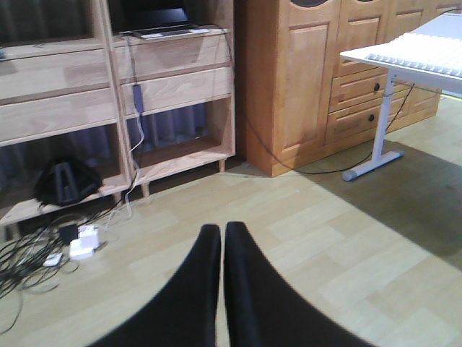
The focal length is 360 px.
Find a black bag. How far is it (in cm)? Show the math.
Pixel: (66, 181)
Edges: (67, 155), (67, 205)
Apparent span = 205 - 155 = 50 px
Real span ≈ 22.4 cm
Depth = focal length × real span / apparent span = 360 × 22.4 / 50 = 161.3 cm
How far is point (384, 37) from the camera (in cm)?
205.2
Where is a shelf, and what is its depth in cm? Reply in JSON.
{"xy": [170, 80], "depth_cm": 161.2}
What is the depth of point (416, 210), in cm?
168.0
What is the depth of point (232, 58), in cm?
174.2
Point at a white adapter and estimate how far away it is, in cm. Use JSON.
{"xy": [80, 246], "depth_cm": 148.8}
